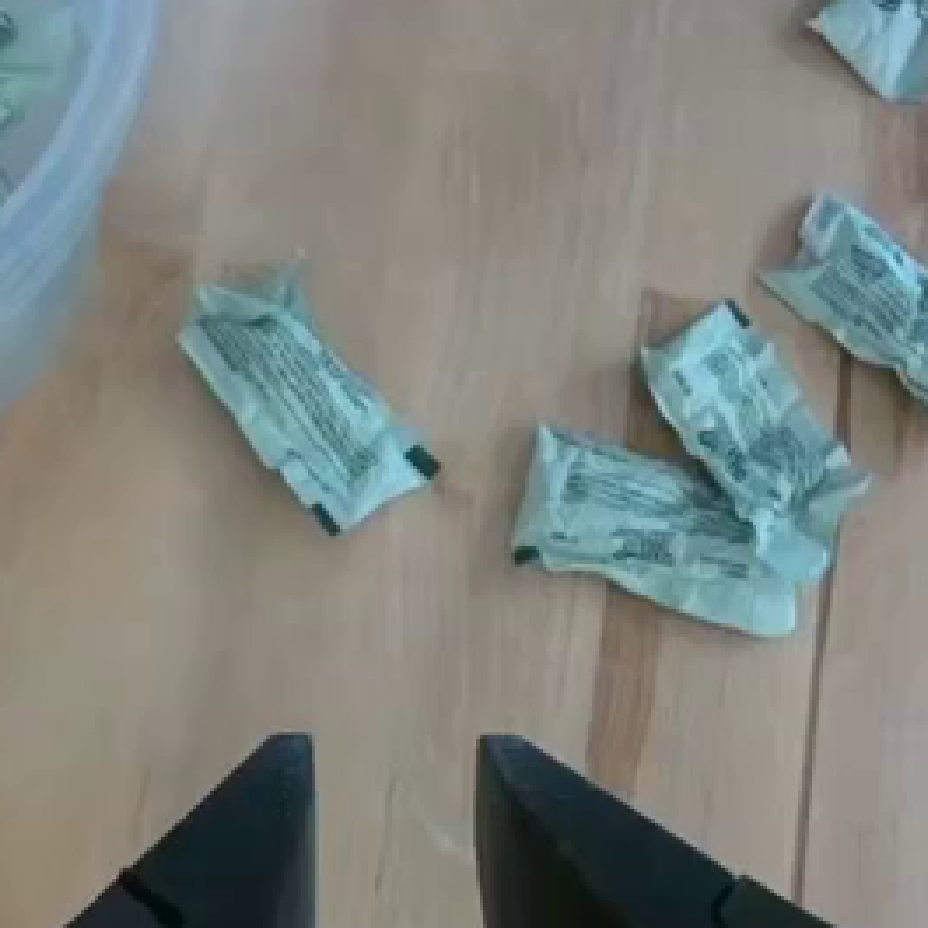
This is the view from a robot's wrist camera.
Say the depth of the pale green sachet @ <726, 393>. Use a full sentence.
The pale green sachet @ <726, 393> has a depth from the camera of 22.0 cm.

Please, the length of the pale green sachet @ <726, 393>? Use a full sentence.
From one end to the other, the pale green sachet @ <726, 393> is roughly 5.0 cm.

